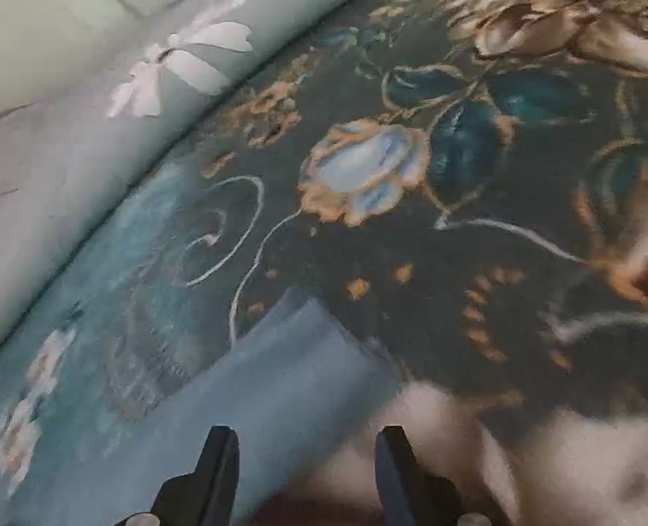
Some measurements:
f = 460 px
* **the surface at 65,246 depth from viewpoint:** 0.43 metres.
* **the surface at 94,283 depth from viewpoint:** 0.37 metres.
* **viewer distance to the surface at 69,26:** 1.30 metres.
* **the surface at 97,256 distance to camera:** 0.40 metres.
